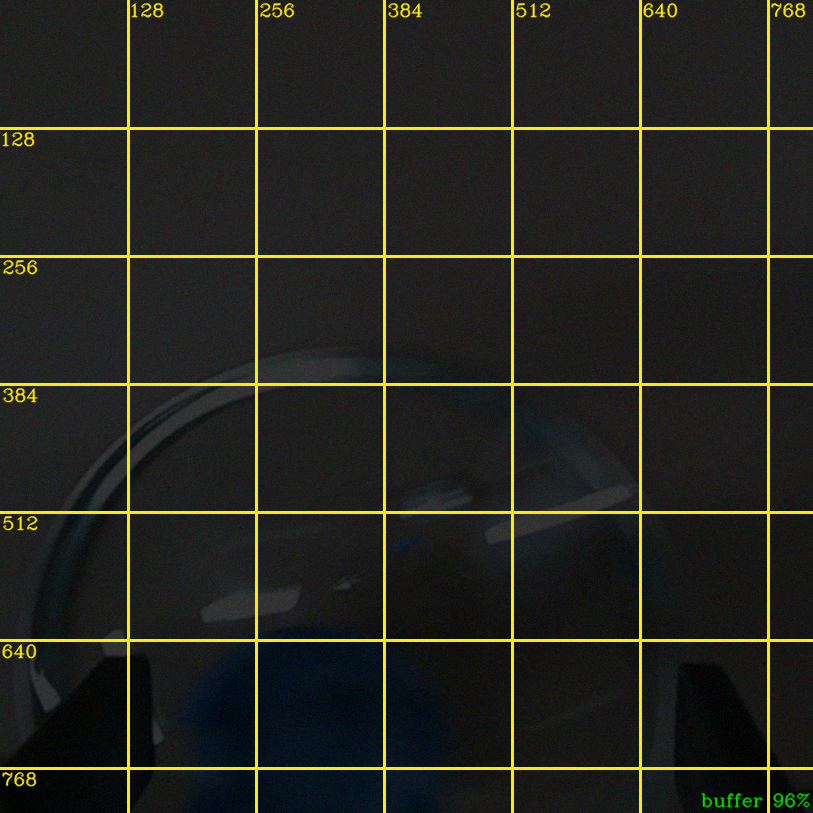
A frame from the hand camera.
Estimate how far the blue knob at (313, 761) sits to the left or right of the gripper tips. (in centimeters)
left 2.1 centimetres
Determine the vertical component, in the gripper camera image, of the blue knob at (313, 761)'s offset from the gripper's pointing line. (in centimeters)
down 1.6 centimetres
